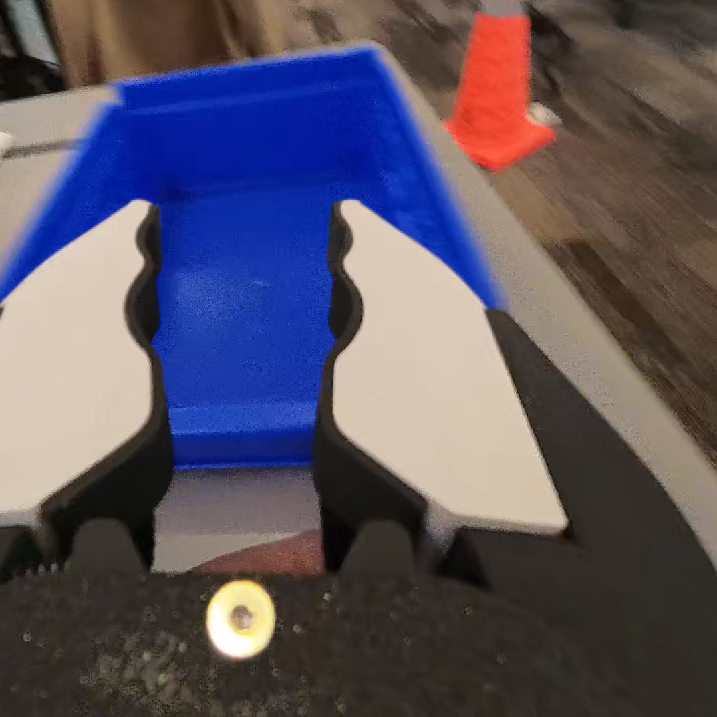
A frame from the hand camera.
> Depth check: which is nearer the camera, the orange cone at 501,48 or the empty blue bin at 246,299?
The empty blue bin is closer to the camera.
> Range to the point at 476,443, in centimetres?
Roughly 7.8 cm.
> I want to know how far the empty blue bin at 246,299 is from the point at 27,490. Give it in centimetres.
I'd say 29.9 cm.
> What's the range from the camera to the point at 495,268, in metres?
About 0.371 m.
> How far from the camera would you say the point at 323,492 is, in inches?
It's roughly 3.3 in from the lens.
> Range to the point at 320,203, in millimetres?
It's roughly 420 mm from the lens.
